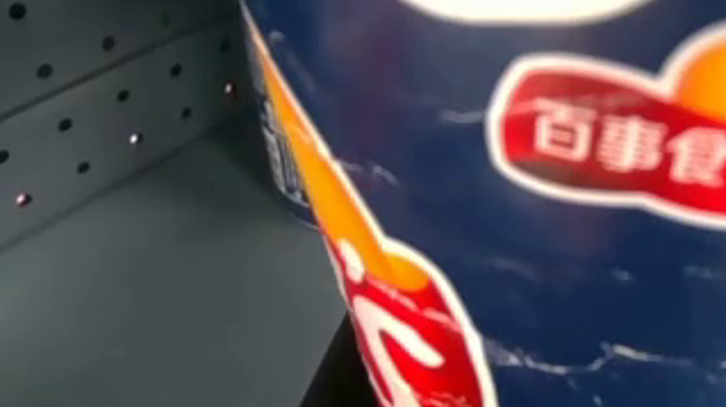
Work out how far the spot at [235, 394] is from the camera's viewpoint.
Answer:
25.1 centimeters.
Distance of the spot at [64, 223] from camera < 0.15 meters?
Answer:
No.
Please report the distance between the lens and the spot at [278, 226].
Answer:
It's 30.3 centimeters away.
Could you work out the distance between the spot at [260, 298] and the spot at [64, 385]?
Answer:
Estimated: 6.7 centimeters.
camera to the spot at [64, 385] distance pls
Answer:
The camera is 25.1 centimeters from the spot at [64, 385].
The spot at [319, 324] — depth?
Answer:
27.2 centimeters from the camera.
